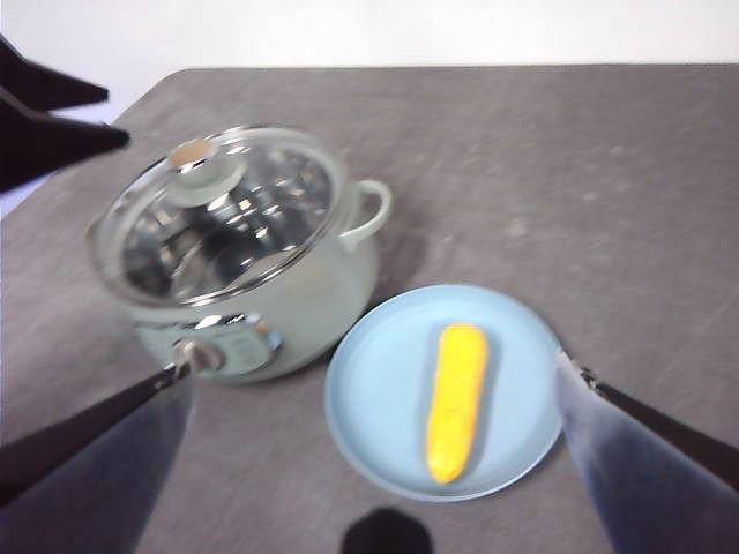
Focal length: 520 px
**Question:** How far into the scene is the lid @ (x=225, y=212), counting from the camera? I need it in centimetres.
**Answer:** About 56.2 centimetres.

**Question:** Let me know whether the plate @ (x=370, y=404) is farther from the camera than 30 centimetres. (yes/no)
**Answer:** Yes.

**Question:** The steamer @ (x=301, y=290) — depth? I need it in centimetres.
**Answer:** Somewhere near 42.1 centimetres.

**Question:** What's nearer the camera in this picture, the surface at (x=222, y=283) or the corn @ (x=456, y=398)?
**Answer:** The corn @ (x=456, y=398) is the nearer one.

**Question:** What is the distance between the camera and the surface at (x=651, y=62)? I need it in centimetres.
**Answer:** Somewhere near 69.4 centimetres.

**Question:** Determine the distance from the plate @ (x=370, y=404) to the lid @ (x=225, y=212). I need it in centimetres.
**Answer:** The distance is about 26.3 centimetres.

